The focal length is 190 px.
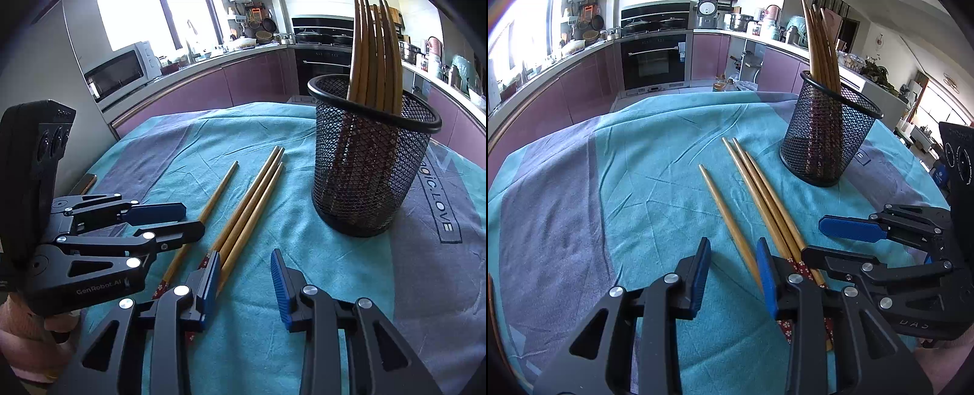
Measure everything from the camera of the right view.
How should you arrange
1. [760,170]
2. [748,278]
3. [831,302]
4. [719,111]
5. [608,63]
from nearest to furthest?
[831,302], [748,278], [760,170], [719,111], [608,63]

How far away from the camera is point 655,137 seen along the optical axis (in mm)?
180

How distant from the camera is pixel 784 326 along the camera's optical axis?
0.304 feet

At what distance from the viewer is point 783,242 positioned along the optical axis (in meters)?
0.13

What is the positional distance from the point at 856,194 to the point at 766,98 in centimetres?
20.9

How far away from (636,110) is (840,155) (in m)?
0.24

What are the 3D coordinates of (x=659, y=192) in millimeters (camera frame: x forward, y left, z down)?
(143, 59, -3)

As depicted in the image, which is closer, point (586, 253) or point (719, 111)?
point (586, 253)

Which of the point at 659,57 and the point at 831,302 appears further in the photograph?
the point at 659,57

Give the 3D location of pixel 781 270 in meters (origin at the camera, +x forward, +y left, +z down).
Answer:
(0.084, -0.023, 0.036)

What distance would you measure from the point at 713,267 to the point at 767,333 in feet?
0.18

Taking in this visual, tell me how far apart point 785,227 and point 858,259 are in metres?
0.06

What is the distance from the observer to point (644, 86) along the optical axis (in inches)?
67.98

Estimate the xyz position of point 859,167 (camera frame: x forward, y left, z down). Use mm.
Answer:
(211, -172, -39)

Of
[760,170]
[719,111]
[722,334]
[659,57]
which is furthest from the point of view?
[659,57]

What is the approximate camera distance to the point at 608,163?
15.1 cm

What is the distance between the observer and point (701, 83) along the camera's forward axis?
77.89 inches

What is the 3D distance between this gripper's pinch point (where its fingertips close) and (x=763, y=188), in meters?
0.06

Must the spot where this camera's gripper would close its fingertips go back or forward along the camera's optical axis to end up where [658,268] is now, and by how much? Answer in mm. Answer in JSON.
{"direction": "back", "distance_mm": 23}

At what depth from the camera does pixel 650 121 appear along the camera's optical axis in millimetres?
188

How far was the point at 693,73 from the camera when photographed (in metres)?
1.84

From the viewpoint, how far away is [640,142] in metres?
0.17

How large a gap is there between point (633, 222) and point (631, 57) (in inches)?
87.17

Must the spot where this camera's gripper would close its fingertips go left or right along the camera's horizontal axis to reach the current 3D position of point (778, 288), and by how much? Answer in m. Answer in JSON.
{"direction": "right", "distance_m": 0.020}

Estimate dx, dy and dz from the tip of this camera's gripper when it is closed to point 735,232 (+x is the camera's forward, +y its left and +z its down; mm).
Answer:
(0, -2, -9)

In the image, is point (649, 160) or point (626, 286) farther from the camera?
point (649, 160)

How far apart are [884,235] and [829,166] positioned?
83mm
